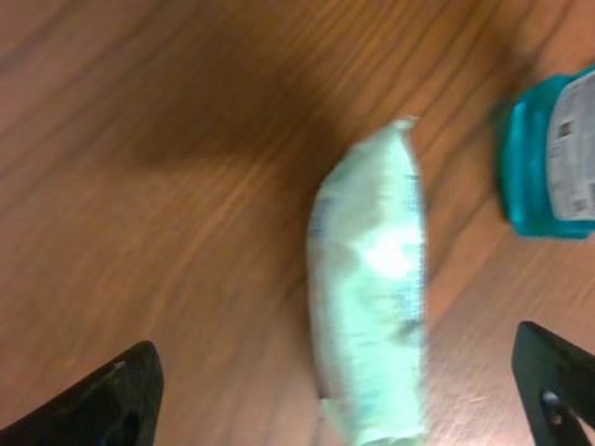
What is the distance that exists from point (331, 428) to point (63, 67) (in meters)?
0.226

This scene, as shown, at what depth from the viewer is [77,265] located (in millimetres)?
205

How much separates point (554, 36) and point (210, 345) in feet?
0.803

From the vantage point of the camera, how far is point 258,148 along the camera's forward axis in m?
0.206

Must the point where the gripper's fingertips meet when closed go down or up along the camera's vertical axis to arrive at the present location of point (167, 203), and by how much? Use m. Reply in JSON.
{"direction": "up", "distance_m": 0.044}

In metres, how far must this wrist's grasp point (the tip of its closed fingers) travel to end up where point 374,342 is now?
0.065

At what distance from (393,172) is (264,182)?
0.080 m

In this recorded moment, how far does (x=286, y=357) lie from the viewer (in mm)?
205

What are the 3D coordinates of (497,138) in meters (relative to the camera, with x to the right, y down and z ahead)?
(0.107, -0.045, 0.207)

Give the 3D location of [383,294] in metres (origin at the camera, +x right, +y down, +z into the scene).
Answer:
(0.033, 0.027, 0.149)

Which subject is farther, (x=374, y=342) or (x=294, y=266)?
(x=294, y=266)

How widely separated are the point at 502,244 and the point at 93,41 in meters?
0.234

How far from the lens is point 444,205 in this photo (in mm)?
206

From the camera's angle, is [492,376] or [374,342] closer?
[374,342]

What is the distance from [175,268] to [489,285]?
0.531 feet

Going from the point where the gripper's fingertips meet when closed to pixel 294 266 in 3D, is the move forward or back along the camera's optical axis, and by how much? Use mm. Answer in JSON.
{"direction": "forward", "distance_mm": 111}

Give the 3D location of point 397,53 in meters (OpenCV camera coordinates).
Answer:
(0.053, -0.089, 0.207)

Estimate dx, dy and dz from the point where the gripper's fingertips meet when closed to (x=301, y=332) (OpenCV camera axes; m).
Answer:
(-0.004, 0.021, 0.110)

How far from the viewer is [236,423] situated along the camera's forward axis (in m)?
0.204

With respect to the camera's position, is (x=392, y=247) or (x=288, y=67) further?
(x=288, y=67)

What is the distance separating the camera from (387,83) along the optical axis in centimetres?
20.7

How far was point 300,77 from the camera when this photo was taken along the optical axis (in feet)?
0.679

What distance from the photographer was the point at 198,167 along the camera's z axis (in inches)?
8.12

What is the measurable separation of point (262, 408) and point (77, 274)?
11.3 centimetres

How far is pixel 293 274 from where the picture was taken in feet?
0.674
